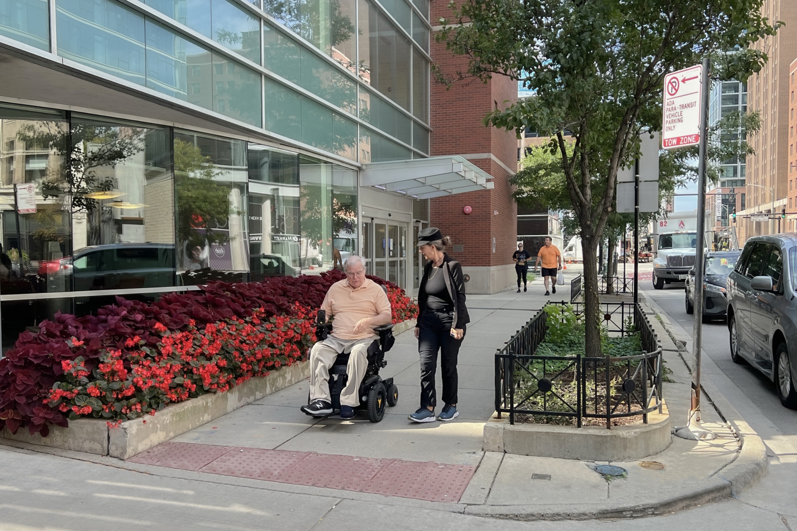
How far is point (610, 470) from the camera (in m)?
4.699
